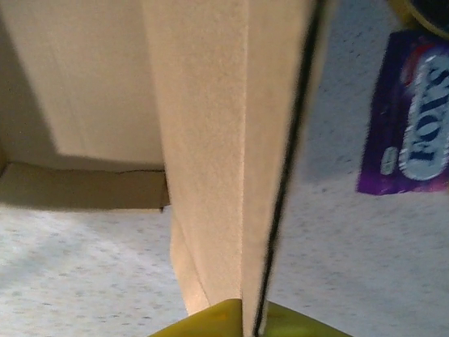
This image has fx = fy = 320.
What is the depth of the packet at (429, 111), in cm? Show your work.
True span ≈ 12.4 cm
Edge pixels: (428, 191), (431, 36)
Apparent span = √((431 - 428)² + (191 - 36)²) = 155 px
Distance from the camera = focal length × true span / apparent span = 320 × 12.4 / 155 = 25.6 cm
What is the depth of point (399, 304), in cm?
31.5
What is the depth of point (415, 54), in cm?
25.0
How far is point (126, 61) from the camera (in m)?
0.217
